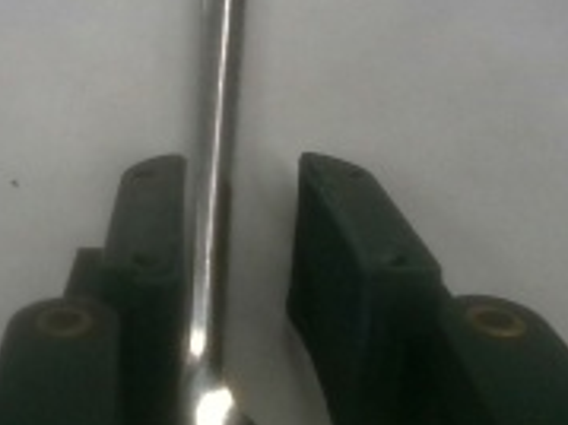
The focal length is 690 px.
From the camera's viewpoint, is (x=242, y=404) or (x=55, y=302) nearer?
(x=55, y=302)

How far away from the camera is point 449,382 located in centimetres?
6.7

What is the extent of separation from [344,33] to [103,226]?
0.052m

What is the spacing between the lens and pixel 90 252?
81mm

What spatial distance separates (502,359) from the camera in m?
0.066

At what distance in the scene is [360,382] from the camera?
0.074 meters

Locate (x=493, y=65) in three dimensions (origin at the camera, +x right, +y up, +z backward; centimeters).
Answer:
(3.5, 2.5, -12.1)

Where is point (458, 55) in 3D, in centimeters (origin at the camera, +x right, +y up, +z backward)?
(2.9, 2.7, -12.0)

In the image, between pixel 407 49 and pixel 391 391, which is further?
pixel 407 49

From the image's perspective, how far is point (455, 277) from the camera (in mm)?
117

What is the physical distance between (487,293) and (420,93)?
34mm

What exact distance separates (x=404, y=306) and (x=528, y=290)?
0.053 m

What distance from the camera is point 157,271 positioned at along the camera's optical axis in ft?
0.230

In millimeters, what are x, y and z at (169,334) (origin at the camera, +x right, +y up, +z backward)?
(-12, -12, -70)

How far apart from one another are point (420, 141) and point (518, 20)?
0.027 metres

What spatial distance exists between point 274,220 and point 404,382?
4.5cm

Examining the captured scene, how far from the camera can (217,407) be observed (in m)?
0.088

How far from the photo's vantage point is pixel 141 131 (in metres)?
0.113

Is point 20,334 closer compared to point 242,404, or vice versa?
point 20,334

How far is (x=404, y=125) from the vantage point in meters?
0.118
